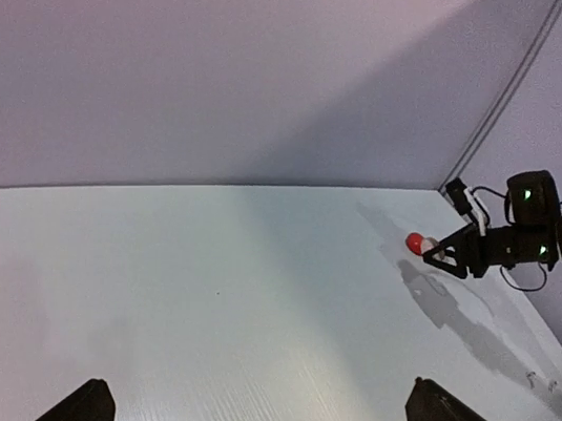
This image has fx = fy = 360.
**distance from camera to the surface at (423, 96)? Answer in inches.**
It's roughly 26.6in from the lens.

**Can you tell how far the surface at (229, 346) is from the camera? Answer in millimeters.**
Depth: 372mm.

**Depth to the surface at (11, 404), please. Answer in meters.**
0.223m.

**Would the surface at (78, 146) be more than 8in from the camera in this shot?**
Yes

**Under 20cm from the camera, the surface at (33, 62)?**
No

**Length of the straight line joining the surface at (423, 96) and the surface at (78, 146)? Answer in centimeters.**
approx 63.7cm

